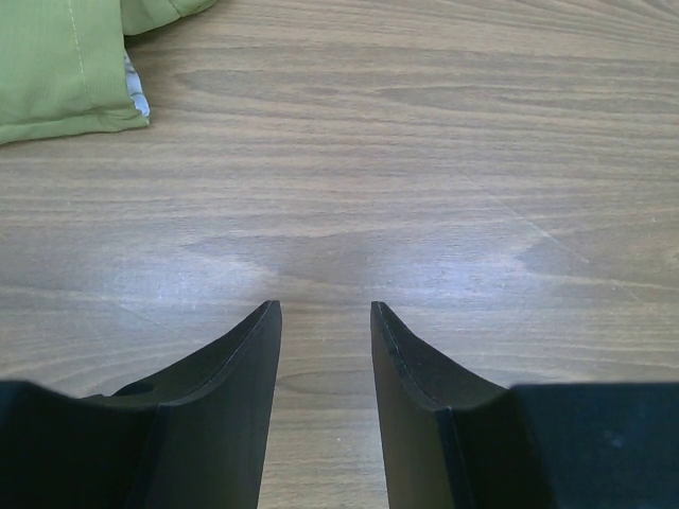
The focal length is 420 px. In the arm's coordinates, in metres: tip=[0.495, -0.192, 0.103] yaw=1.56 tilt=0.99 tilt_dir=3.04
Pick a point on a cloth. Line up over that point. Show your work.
Cloth: pixel (69, 80)
Where the gripper would land: (310, 309)
Offset right in the picture ≈ -0.113 m
Offset up in the picture ≈ 0.105 m
Picture right, in the arm's axes = (cos(yaw), sin(yaw)) = (cos(1.56), sin(1.56)) = (0.011, 1.000)
Picture up, in the arm's axes = (-sin(yaw), cos(yaw)) = (-1.000, 0.011)
Move = offset right × picture right + offset up × picture up = -0.113 × (0.011, 1.000) + 0.105 × (-1.000, 0.011) = (-0.106, -0.112) m
Goal = tip + move = (0.495, -0.192) + (-0.106, -0.112) = (0.389, -0.304) m
Length of the move = √((-0.106)² + (-0.112)²) = 0.154 m
Lined up before the move (within 0.02 m)? 0.154 ≥ 0.02, so no
